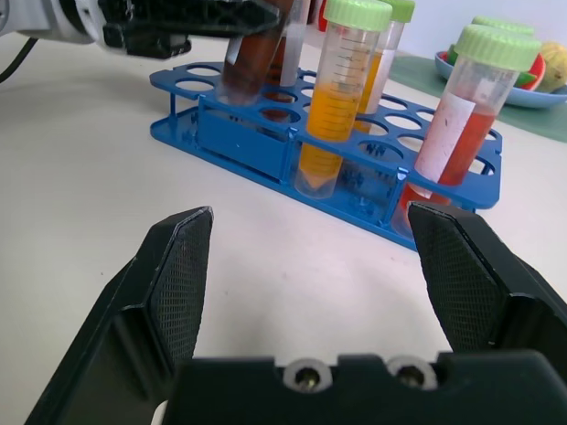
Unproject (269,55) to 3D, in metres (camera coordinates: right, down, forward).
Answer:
(-0.008, -0.096, 0.220)

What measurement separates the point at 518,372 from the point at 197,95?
0.761ft

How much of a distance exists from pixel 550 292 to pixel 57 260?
0.186 metres

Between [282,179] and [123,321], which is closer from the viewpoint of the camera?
[123,321]

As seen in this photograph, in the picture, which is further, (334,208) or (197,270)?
(334,208)

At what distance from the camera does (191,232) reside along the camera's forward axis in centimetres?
8.5

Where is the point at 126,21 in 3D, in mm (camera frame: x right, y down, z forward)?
(-90, -110, 205)

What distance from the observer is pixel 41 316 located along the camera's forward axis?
0.476ft

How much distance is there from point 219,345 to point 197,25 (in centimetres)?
17.1

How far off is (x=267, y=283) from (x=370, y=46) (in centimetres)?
13.2

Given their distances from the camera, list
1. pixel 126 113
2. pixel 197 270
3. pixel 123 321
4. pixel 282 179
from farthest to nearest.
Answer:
1. pixel 126 113
2. pixel 282 179
3. pixel 197 270
4. pixel 123 321

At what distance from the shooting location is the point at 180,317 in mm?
74

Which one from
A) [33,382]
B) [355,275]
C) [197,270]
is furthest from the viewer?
[355,275]

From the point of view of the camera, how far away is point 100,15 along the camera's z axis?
207 millimetres

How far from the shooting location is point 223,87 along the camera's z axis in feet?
0.762

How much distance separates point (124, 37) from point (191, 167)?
89 millimetres

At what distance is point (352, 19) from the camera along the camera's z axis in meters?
0.175

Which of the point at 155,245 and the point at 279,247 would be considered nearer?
the point at 155,245

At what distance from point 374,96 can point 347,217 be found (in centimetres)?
9.6

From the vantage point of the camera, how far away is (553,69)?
1.569 ft

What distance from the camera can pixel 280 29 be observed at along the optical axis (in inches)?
8.34

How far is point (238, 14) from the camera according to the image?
0.646 feet

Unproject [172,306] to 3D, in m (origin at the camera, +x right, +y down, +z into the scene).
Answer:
(-0.022, 0.018, 0.070)
